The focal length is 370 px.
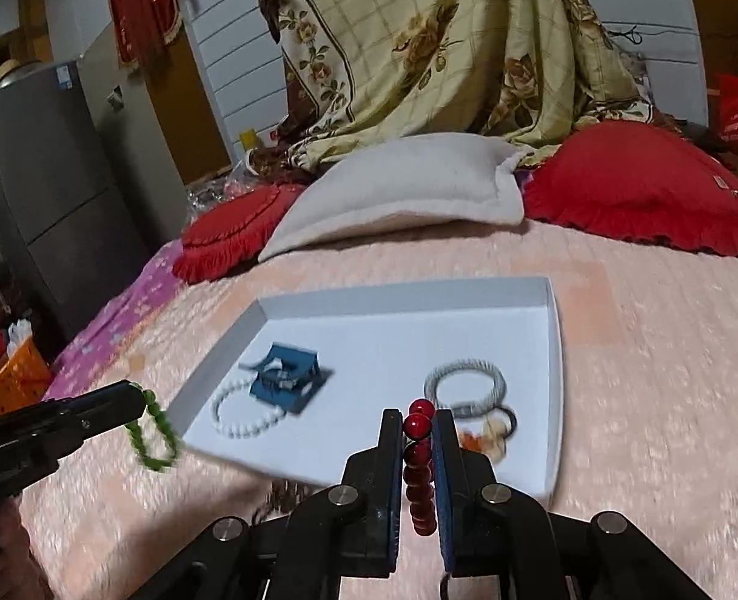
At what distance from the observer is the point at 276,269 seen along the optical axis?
0.57m

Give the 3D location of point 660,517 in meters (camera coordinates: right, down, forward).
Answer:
(0.158, 0.119, 0.132)

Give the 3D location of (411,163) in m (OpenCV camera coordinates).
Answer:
(0.058, -0.198, 0.513)

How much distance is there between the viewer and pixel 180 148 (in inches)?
56.65

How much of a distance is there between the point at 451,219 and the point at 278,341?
273mm

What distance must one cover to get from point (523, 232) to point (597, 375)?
0.24m

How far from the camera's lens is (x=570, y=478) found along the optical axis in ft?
0.59

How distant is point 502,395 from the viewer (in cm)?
25.1

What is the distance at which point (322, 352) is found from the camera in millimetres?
367

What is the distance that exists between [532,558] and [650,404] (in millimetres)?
221

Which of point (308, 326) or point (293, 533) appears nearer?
point (293, 533)

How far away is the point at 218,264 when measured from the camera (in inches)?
25.54

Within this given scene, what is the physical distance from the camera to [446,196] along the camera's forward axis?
462 millimetres

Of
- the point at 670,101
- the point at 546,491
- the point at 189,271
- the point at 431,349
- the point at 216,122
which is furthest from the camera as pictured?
the point at 216,122

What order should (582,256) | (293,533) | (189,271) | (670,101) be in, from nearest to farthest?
1. (293,533)
2. (582,256)
3. (189,271)
4. (670,101)

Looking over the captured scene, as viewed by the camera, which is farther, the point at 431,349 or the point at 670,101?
the point at 670,101

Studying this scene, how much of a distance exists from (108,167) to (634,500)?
1.91 meters

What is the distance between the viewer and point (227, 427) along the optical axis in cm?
31.5

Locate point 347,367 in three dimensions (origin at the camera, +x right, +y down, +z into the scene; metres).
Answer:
(-0.020, 0.061, 0.335)

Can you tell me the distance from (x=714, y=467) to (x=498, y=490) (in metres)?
0.20

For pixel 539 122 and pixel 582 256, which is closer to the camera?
pixel 582 256

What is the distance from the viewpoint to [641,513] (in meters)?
0.14

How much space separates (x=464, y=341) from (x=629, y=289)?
173 mm
